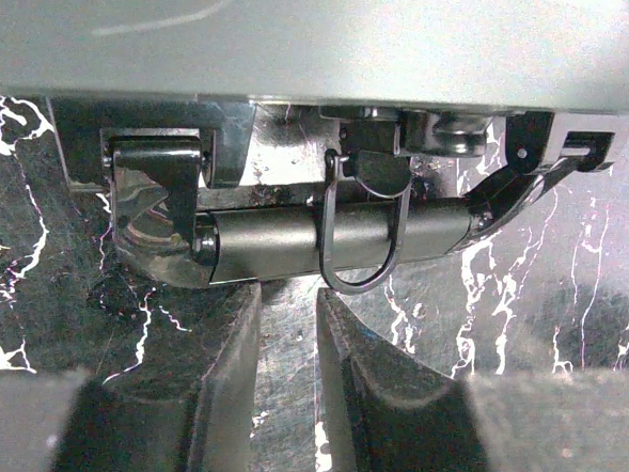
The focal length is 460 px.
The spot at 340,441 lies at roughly 92 millimeters from the camera.
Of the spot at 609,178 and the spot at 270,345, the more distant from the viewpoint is the spot at 609,178.
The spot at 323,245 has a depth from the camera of 135 millimeters.
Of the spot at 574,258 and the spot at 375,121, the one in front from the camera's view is the spot at 375,121.
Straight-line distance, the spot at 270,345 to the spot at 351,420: 98 millimeters.
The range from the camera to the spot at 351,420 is 73 millimeters.
